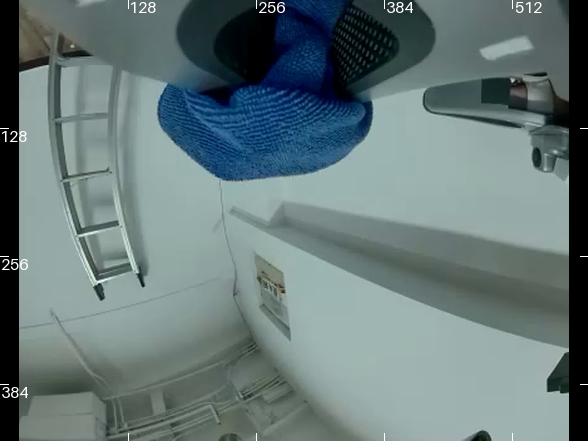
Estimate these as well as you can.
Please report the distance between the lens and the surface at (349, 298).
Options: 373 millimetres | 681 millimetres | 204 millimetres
681 millimetres
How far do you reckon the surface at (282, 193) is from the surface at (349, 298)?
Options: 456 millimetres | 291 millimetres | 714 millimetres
714 millimetres
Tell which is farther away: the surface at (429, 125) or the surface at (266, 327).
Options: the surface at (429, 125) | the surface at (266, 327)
the surface at (266, 327)
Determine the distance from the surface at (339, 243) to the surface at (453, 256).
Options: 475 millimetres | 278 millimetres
475 millimetres
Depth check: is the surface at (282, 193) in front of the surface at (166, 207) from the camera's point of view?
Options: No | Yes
Yes
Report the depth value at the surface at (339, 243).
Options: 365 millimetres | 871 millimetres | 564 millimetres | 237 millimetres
871 millimetres
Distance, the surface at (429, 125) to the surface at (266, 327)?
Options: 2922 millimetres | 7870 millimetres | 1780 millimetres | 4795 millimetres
1780 millimetres
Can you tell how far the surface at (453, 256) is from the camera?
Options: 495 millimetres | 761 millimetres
495 millimetres
